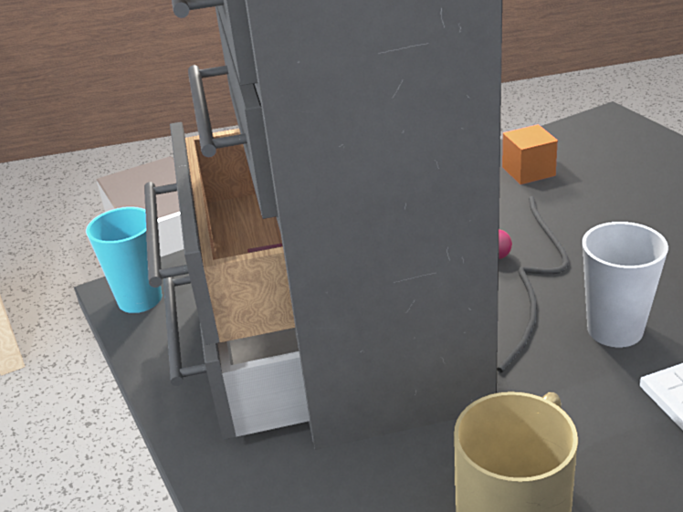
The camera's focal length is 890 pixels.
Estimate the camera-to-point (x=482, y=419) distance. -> 0.699 m.
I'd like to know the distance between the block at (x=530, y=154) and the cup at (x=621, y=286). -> 0.339 m.
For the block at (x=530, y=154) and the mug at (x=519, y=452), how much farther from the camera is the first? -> 0.388 m.
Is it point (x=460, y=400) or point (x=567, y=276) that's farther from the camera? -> Point (x=567, y=276).
